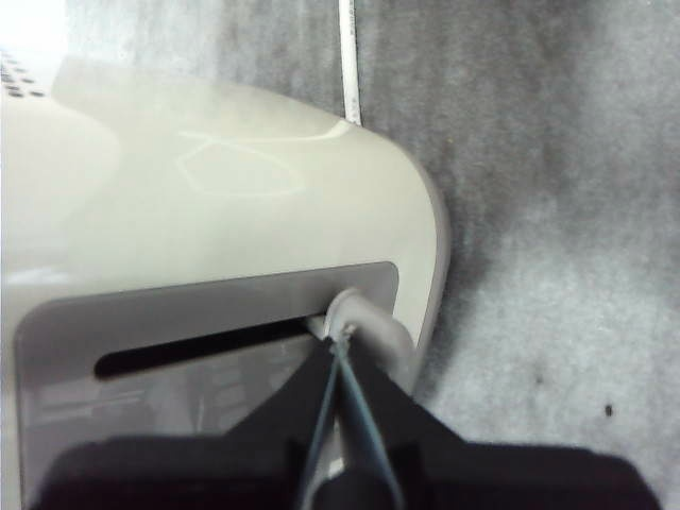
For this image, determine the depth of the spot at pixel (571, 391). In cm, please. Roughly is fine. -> 18 cm.
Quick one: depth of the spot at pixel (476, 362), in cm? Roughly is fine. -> 20 cm.
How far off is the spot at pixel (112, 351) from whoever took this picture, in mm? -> 108 mm.
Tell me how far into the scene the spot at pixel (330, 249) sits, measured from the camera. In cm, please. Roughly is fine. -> 14 cm.
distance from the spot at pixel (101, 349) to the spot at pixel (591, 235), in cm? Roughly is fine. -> 16 cm.
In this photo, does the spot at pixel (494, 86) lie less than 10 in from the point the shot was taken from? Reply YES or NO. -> YES.
